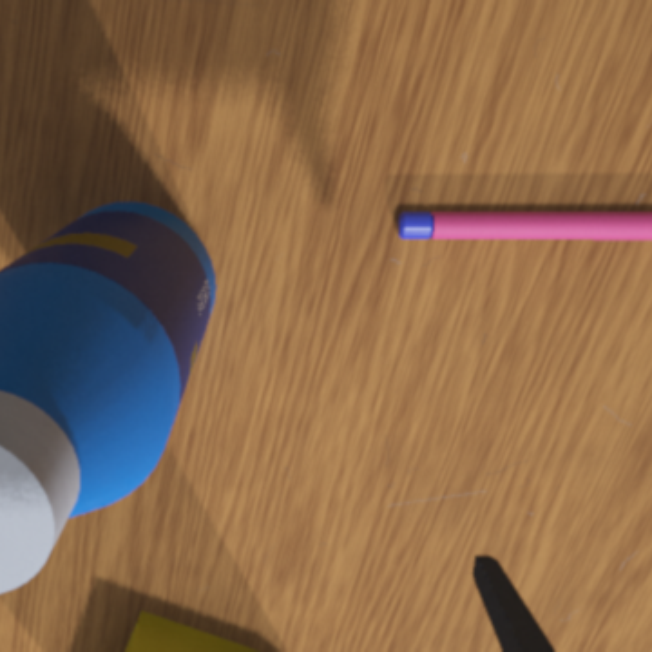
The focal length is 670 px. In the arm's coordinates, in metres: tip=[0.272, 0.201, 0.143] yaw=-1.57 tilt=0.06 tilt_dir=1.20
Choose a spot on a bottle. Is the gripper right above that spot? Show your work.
Bottle: at (40, 399)
Spot straight below the gripper: (240, 325)
Gap right in the image ≈ -0.025 m
Gap up in the image ≈ 0.025 m (measured in the arm's xy plane; from this camera angle, the point appears below the landing spot)
Image right, in the arm's axes = (cos(yaw), sin(yaw)) = (cos(-1.57), sin(-1.57)) = (0.001, -1.000)
Image up, in the arm's axes = (-sin(yaw), cos(yaw)) = (1.000, 0.001)
Move = gap right * image right + gap up * image up = -0.025 * (0.001, -1.000) + 0.025 * (1.000, 0.001) = (0.025, 0.025) m
Target = tip + move = (0.272, 0.201) + (0.025, 0.025) = (0.297, 0.226) m
Length of the move = sqrt(0.025^2 + 0.025^2) = 0.035 m
Lined up (within 0.02 m)? 0.035 >= 0.02, so no
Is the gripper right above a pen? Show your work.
Pen: at (560, 225)
Spot straight below the gripper: (240, 325)
Gap right in the image ≈ 0.091 m
Gap up in the image ≈ 0.034 m
Image right, in the arm's axes = (cos(yaw), sin(yaw)) = (cos(-1.57), sin(-1.57)) = (0.001, -1.000)
Image up, in the arm's axes = (-sin(yaw), cos(yaw)) = (1.000, 0.001)
Move = gap right * image right + gap up * image up = 0.091 * (0.001, -1.000) + 0.034 * (1.000, 0.001) = (0.034, -0.091) m
Target = tip + move = (0.272, 0.201) + (0.034, -0.091) = (0.306, 0.110) m
Length of the move = sqrt(0.034^2 + (-0.091)^2) = 0.097 m
Lined up (within 0.02 m)? 0.097 >= 0.02, so no
